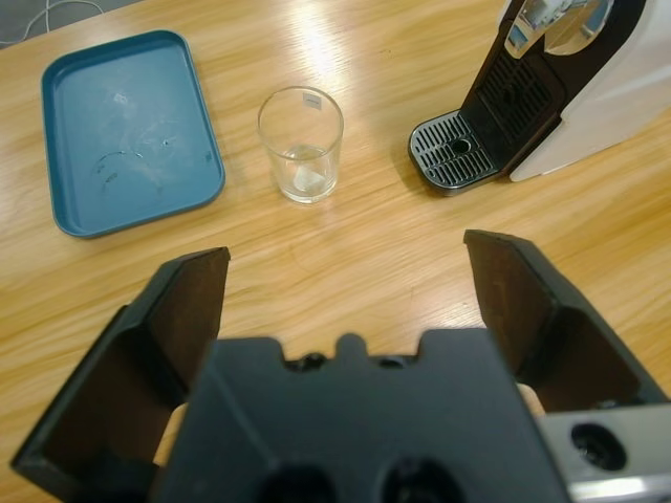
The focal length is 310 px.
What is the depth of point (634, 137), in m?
0.373
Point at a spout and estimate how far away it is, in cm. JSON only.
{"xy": [546, 22], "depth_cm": 19.5}
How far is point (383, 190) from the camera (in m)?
0.339
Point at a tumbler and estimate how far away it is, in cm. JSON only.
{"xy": [301, 144], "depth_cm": 34.6}
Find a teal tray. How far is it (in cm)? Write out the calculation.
Location: (126, 131)
Edges: (46, 156), (206, 109)
Span in the image = √((206 - 46)² + (156 - 109)²) = 167 px
Real span ≈ 17.3 cm
Distance = focal length × real span / span in the image = 310 × 17.3 / 167 = 32.1 cm
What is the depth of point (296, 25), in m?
0.389
